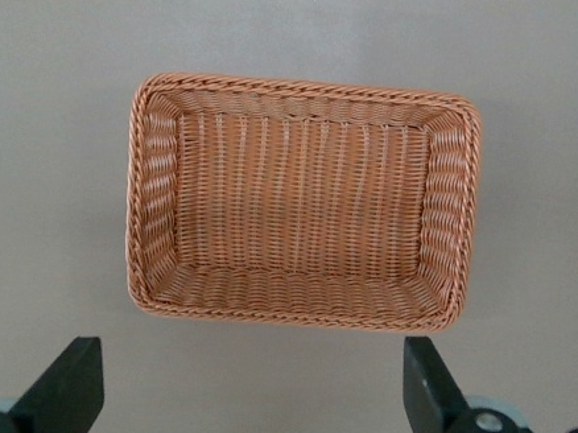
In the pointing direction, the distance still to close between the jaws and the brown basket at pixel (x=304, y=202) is 0.398 metres.
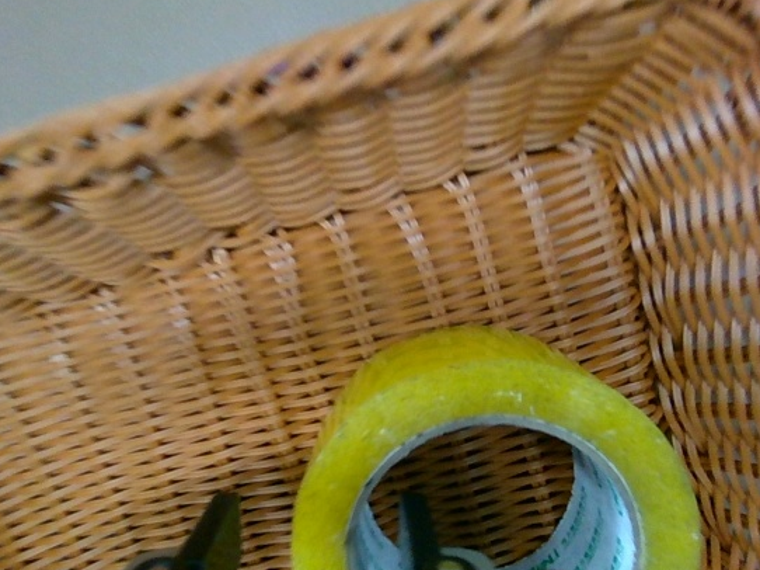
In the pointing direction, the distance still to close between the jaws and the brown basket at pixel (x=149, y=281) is 0.030 metres.
